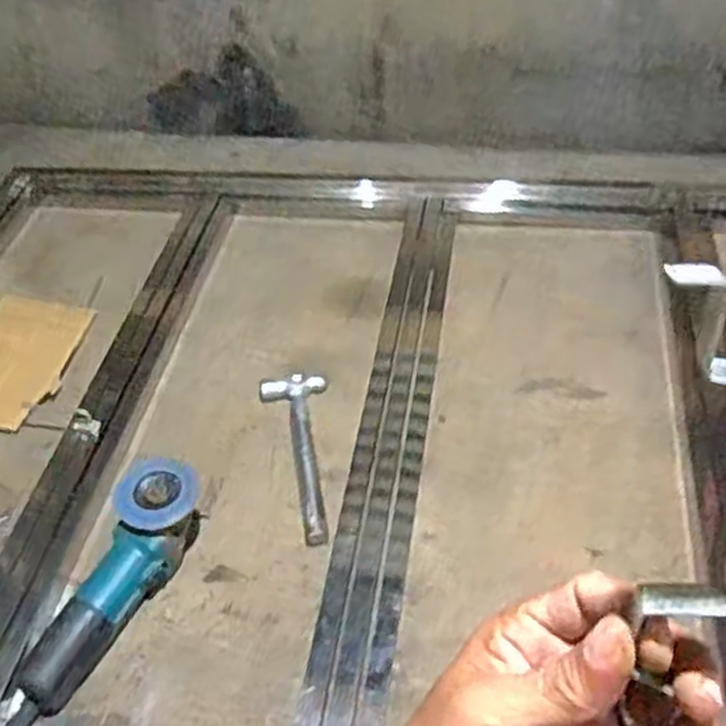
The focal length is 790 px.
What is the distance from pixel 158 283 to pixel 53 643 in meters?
0.608

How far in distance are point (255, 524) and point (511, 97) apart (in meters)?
1.472

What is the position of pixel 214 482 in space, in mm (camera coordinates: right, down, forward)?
(-191, 152, 976)

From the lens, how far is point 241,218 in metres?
1.343

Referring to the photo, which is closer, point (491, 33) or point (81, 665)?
point (81, 665)

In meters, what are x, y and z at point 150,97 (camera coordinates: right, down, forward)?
(-0.607, -0.739, 2.256)

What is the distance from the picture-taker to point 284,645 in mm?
801

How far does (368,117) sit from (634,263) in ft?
3.592

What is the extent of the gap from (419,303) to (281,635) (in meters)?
0.552

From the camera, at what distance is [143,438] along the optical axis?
102.0 centimetres

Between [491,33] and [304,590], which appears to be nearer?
[304,590]

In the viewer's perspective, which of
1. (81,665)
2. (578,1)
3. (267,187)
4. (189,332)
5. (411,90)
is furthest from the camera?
(411,90)

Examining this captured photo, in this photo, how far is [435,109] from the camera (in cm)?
210.3

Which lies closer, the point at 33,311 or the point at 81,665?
the point at 81,665

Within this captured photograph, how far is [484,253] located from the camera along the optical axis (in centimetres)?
127.1

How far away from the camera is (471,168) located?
65.00 inches

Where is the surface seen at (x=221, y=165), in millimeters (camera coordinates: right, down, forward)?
(-288, -388, 1598)

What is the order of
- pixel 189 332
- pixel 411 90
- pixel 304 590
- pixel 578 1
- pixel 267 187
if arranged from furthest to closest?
pixel 411 90, pixel 578 1, pixel 267 187, pixel 189 332, pixel 304 590

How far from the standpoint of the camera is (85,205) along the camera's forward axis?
4.898 ft

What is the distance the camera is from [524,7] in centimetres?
192.5

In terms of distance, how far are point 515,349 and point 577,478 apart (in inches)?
9.18

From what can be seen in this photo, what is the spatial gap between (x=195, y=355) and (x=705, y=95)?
4.643 ft

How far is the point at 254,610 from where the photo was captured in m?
0.840
